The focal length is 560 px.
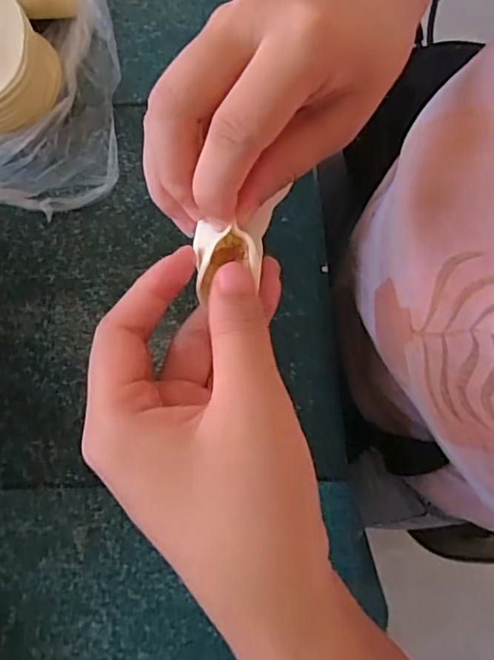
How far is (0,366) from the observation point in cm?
35.8

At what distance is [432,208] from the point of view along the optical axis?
0.829ft

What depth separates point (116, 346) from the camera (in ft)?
0.621

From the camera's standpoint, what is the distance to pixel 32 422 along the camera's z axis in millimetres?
361

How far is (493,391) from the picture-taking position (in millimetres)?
231

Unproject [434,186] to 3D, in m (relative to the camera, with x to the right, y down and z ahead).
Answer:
(0.082, -0.067, 0.250)

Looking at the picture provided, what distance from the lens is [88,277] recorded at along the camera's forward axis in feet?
1.200

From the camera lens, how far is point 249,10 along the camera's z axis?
168mm

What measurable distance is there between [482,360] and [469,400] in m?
0.017

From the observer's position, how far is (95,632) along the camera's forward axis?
36.0 cm

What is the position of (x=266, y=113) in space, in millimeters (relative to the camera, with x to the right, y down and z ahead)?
(5, -70, 169)

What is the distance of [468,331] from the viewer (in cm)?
24.1

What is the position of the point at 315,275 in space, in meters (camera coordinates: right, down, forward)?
(0.044, -0.042, 0.379)

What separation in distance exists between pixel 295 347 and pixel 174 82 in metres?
0.225
